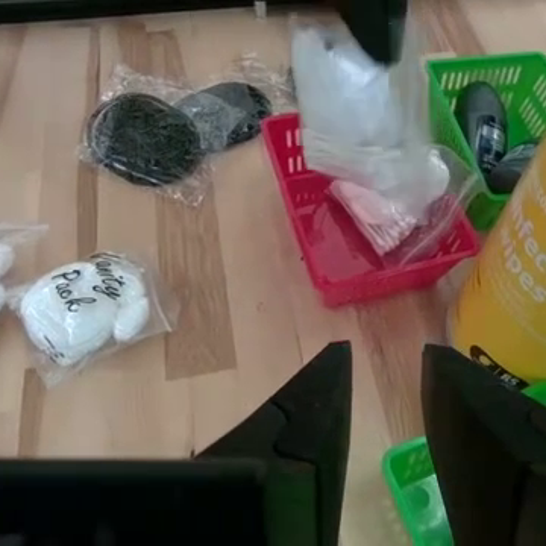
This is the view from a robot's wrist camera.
Input: In this photo, which way must the red basket @ (320, 228) travel vertically to reach the green basket @ (519, 75): up or down?
Output: Up
Input: Which horizontal direction does the green basket @ (519, 75) take toward the red basket @ (320, 228) in this image, right or left?
Output: Left
Input: Would the fingertips stop short of the red basket @ (320, 228) with the gripper advancing 0.58 m? Yes or no?
Output: No
